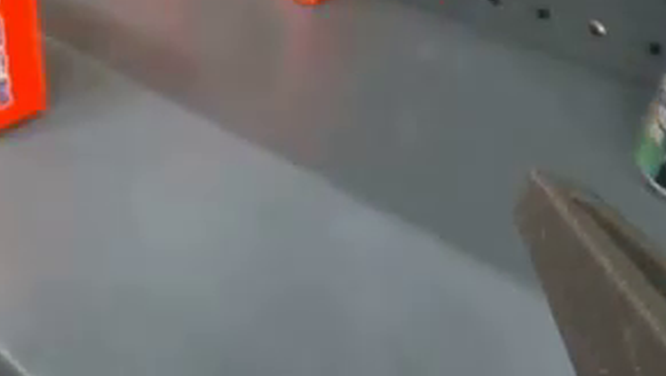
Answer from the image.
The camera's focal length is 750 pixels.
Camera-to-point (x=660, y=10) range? 33.0 cm
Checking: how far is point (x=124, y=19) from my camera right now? 32.6 cm
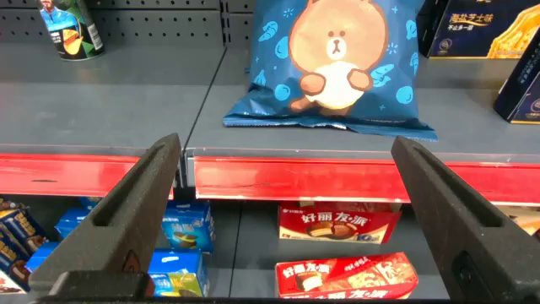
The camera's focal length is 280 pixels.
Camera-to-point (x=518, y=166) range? 23.7 cm
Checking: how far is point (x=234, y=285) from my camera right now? 53.9 cm
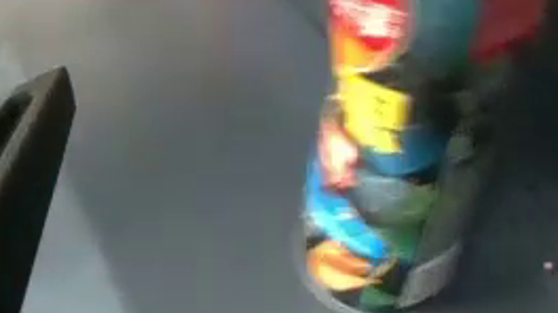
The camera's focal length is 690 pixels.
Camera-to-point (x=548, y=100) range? 24.7 cm
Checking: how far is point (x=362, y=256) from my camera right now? 26.0 cm
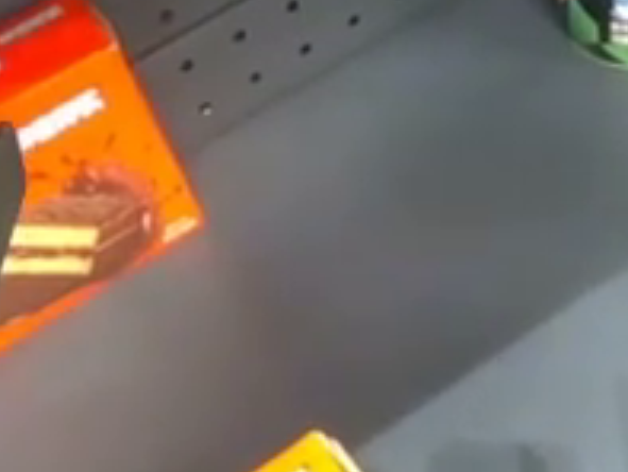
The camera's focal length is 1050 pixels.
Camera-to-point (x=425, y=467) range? 33.1 cm
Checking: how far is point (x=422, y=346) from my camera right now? 35.9 cm
